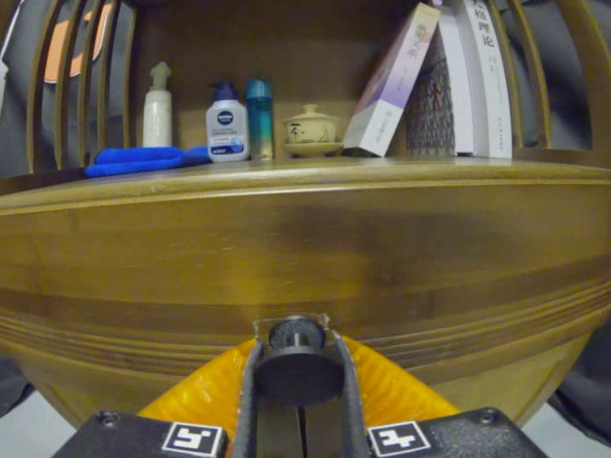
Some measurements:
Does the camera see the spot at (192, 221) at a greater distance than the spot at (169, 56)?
No
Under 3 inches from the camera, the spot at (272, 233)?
No
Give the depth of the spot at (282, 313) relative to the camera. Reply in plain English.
It's 6.1 inches away.
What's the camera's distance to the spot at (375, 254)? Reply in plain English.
5.9 inches or so.
